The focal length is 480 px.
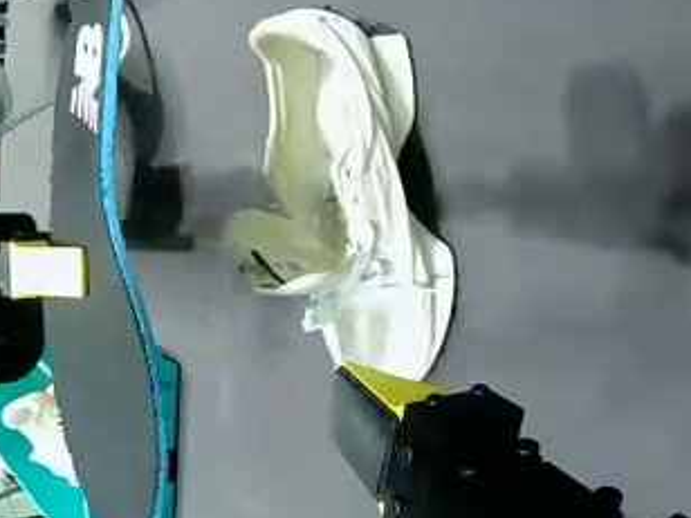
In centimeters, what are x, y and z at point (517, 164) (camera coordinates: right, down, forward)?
(12.7, -6.1, 32.4)

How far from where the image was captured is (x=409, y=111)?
351 millimetres

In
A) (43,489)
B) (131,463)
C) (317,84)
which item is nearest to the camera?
(131,463)

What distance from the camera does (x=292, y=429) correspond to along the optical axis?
457 mm

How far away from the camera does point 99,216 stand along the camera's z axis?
165 mm

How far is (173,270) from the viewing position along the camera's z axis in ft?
1.719

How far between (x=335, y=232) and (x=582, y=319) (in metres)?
0.202

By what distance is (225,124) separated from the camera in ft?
1.497

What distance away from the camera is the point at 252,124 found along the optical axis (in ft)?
1.444

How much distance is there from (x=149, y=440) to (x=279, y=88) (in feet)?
0.838

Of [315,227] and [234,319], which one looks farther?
[234,319]

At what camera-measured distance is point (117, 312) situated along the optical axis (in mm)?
164

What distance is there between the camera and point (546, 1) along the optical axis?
28.8 centimetres

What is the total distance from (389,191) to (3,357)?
0.267m

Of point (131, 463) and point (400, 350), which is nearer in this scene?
point (131, 463)

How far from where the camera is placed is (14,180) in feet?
2.499

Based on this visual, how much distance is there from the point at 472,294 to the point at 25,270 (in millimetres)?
298

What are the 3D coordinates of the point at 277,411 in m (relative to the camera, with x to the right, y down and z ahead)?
(-0.062, 0.155, 0.466)

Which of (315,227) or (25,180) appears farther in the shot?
(25,180)

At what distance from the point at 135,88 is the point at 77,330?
0.444m

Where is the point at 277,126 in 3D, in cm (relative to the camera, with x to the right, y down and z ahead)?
(-4.7, -9.3, 32.5)

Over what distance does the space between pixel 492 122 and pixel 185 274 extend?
365mm

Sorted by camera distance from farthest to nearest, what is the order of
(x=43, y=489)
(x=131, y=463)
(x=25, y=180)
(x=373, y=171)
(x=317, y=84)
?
(x=25, y=180)
(x=43, y=489)
(x=317, y=84)
(x=373, y=171)
(x=131, y=463)
